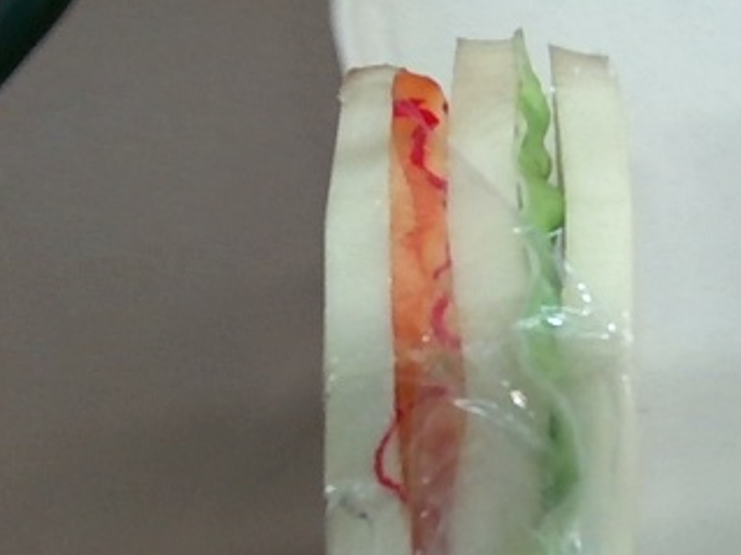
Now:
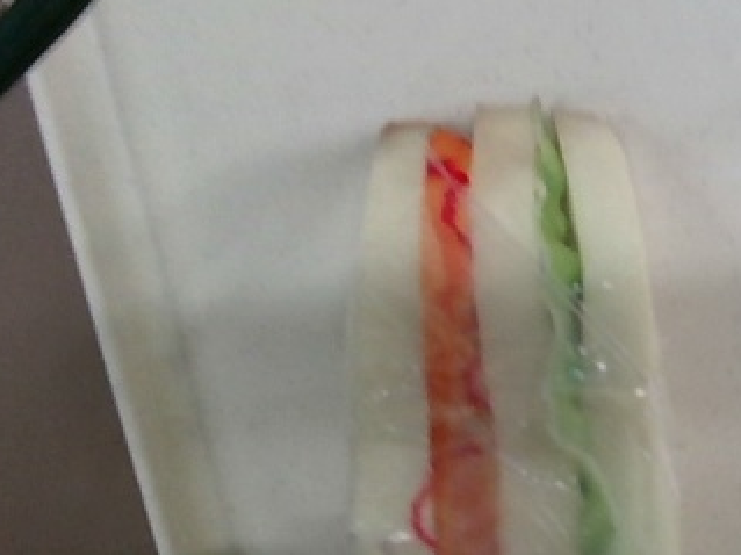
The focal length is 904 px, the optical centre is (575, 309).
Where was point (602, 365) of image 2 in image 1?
moved
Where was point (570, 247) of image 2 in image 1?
moved
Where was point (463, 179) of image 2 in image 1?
moved
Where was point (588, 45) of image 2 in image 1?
out of view
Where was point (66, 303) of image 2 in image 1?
hidden
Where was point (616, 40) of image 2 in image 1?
out of view
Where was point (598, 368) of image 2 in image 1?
moved
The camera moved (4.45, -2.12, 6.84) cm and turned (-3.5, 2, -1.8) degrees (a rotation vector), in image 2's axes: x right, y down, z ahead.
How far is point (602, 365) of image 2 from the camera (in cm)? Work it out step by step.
Match in image 1: it moved, so can't triangulate
Estimated depth ≈ 13.8 cm
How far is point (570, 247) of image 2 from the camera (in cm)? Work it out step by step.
Match in image 1: it moved, so can't triangulate
Estimated depth ≈ 15.1 cm
